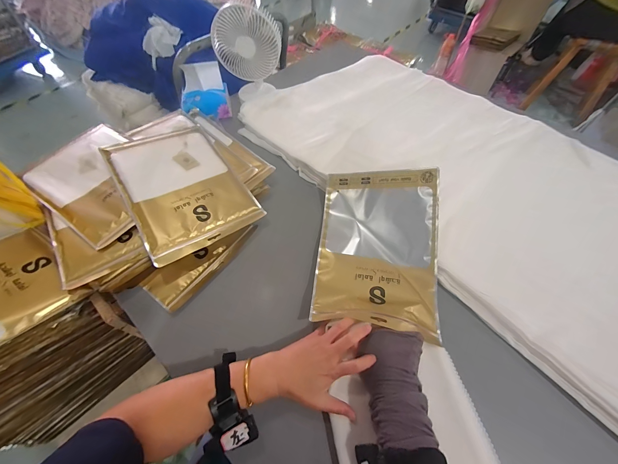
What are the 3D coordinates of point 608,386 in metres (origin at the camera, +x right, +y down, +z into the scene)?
(0.457, 0.236, 0.407)

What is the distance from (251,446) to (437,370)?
313 millimetres

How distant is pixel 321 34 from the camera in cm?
157.5

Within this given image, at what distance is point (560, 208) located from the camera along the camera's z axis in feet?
2.087

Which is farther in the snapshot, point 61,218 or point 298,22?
point 298,22

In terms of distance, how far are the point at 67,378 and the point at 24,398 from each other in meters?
0.066

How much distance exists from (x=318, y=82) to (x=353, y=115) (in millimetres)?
206

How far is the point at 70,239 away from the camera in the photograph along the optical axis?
0.532 metres

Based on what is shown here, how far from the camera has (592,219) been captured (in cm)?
59.9

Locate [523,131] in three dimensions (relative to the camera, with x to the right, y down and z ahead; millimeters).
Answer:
(607, -283, 754)

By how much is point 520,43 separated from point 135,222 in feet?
8.338

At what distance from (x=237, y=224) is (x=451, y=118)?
0.702 metres

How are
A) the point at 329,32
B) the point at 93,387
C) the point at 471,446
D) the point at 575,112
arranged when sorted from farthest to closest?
the point at 575,112 → the point at 329,32 → the point at 93,387 → the point at 471,446

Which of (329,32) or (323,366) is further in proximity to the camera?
(329,32)

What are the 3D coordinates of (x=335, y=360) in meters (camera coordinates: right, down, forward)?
(0.040, 0.195, 0.405)

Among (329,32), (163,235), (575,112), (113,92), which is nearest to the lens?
(163,235)

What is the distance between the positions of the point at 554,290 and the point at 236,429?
58.8 centimetres

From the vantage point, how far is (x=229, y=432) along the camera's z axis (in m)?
0.363

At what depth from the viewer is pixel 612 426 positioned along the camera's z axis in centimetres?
40.8

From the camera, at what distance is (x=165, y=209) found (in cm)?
56.5

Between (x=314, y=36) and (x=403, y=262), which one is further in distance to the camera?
(x=314, y=36)

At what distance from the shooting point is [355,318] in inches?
18.21

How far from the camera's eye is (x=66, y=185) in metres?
0.610
